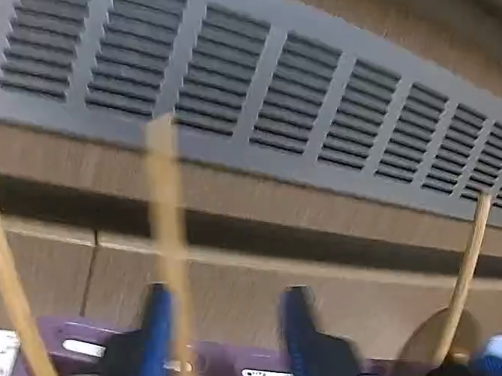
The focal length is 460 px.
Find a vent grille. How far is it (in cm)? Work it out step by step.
Location: (228, 46)
Edge pixels: (200, 130), (239, 14)
Size in the image = √((239 - 200)² + (130 - 14)²) = 122 px
Physical size ≈ 5.3 cm
Distance from the camera = focal length · physical size / size in the image = 460 · 5.3 / 122 = 20.0 cm
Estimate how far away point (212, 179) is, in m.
0.213
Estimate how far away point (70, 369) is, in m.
0.130
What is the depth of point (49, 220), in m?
0.213
